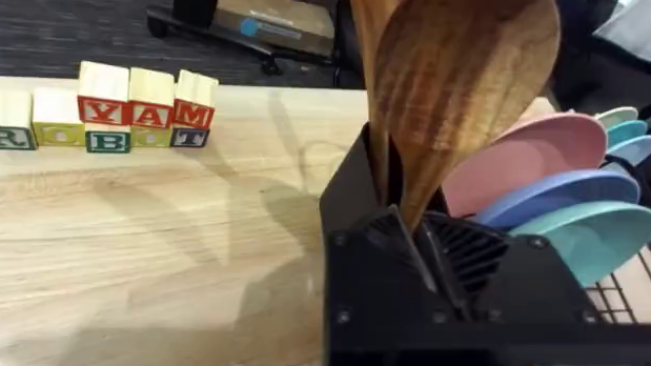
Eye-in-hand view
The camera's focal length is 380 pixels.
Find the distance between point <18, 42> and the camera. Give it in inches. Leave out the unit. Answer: 50.9
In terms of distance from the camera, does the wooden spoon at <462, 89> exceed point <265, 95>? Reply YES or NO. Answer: NO
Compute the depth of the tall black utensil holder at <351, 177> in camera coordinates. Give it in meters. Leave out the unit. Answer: 0.264
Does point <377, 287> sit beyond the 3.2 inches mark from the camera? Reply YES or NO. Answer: YES
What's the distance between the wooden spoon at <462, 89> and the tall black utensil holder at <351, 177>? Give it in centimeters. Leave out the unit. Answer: 11.5
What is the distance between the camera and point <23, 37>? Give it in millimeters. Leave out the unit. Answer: 1309
